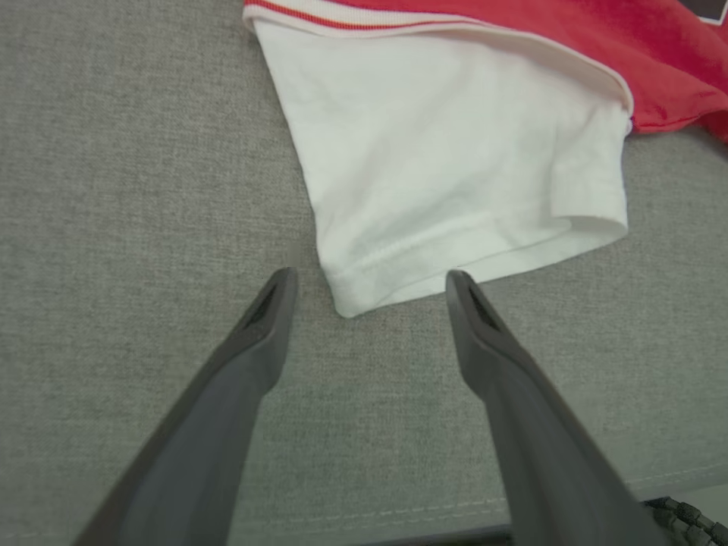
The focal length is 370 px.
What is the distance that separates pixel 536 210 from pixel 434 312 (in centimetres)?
5.5

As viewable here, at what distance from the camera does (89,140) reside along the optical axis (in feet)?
0.38

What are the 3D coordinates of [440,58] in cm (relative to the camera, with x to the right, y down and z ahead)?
(3.0, -8.4, 14.2)

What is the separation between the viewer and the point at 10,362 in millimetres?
105

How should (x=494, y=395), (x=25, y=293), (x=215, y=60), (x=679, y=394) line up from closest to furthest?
1. (x=494, y=395)
2. (x=25, y=293)
3. (x=215, y=60)
4. (x=679, y=394)

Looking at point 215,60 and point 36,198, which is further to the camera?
point 215,60

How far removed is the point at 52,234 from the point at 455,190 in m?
0.13

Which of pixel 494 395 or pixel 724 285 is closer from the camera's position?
pixel 494 395

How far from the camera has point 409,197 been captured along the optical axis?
125mm

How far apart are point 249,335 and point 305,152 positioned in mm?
76

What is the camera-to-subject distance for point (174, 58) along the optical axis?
12.7cm

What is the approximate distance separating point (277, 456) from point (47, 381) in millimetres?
74

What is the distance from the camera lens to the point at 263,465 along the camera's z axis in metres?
0.12

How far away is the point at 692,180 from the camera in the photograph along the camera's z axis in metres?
0.18

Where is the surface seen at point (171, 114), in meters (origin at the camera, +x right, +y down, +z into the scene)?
(-0.066, -0.054, 0.123)

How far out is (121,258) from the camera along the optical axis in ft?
0.38

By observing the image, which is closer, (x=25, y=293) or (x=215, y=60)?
(x=25, y=293)

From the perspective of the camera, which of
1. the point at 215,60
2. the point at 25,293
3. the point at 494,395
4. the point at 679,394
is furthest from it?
the point at 679,394

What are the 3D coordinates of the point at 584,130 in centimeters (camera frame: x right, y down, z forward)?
(8.4, -5.5, 14.0)

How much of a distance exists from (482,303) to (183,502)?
0.07 m

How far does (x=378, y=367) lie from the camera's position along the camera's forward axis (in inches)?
5.24

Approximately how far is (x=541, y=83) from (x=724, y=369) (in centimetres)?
16.4

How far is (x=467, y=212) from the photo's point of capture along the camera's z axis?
139 mm
